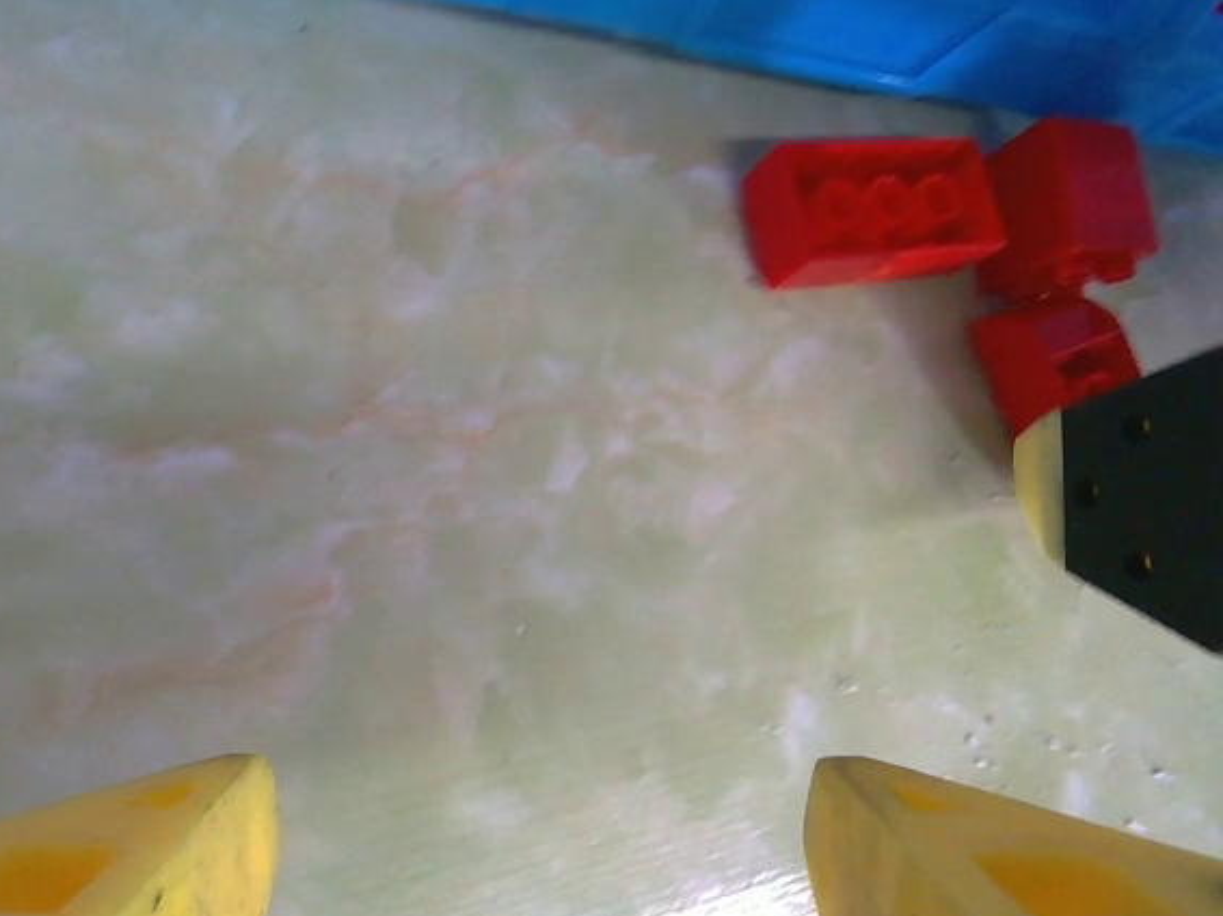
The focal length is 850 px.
I'd like to know the width of the small red plastic brick at (837, 210).

Looks like 0.035 meters.

Need depth of the blue plastic tray at (1100, 39) from the camera.

I'd say 0.208 meters.

how long is the small red plastic brick at (837, 210)

0.068 meters.

